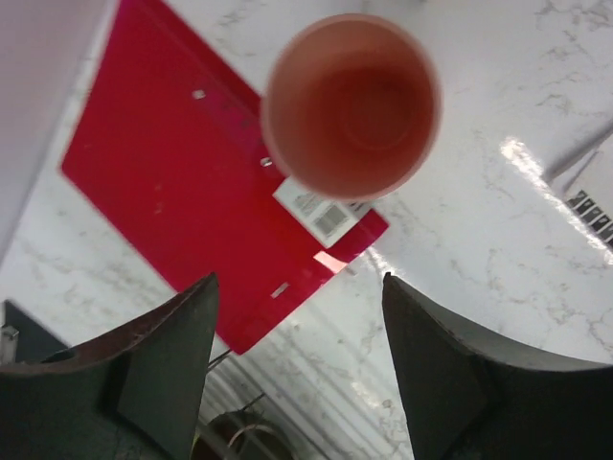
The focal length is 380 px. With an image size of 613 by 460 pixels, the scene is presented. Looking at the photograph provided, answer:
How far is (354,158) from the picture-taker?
0.908 feet

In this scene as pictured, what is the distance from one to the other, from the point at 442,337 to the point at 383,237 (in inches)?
9.74

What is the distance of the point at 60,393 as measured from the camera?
0.173ft

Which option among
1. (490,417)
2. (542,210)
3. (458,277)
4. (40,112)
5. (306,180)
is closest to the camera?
(490,417)

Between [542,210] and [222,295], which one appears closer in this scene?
[542,210]

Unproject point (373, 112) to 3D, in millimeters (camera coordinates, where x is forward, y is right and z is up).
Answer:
(293, 53, 93)

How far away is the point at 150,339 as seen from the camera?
8.5 centimetres

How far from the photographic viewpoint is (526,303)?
0.304 m

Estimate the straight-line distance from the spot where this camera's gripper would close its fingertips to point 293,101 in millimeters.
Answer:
118

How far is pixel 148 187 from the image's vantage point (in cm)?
40.2

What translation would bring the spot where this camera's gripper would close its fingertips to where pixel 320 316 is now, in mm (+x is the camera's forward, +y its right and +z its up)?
(231, 18, -66)

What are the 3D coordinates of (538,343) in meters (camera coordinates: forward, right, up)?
(0.311, 0.196, -0.094)

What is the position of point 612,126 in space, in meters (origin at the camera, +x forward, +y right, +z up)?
(0.247, 0.205, 0.069)

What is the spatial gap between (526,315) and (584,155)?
5.29 inches

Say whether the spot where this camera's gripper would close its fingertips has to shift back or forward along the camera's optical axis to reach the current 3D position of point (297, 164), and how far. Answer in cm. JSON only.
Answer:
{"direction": "forward", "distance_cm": 6.7}

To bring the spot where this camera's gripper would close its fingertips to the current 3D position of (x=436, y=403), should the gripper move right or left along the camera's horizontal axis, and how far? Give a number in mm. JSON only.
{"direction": "right", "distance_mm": 34}

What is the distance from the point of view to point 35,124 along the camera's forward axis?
1.320ft

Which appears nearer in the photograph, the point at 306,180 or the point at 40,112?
the point at 306,180

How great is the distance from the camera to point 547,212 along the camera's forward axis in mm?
278

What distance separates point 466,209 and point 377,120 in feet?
0.328

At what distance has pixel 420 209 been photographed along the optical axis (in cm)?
31.0

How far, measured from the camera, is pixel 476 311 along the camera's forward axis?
1.055ft

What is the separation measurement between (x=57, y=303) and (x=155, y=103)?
35.9cm

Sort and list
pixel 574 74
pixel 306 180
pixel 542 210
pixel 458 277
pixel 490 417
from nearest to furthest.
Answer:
1. pixel 490 417
2. pixel 306 180
3. pixel 574 74
4. pixel 542 210
5. pixel 458 277

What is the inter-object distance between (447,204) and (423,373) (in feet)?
0.745

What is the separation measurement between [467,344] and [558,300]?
0.899 feet
